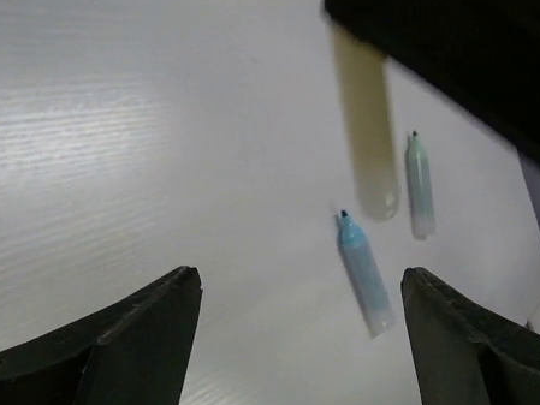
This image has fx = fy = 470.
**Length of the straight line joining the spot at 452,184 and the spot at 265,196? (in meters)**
Going straight from the spot at 452,184 to the spot at 265,196 covers 0.262 m.

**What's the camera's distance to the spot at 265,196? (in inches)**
The spot at 265,196 lies at roughly 13.0 in from the camera.

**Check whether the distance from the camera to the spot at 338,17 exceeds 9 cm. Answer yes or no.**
yes

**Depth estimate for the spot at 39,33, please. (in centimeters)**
The spot at 39,33 is at a depth of 26.2 cm.

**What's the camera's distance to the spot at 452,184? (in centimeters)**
In this image, the depth of the spot at 452,184 is roughly 49.7 cm.

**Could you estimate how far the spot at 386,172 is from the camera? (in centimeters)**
In camera coordinates, the spot at 386,172 has a depth of 14.7 cm.

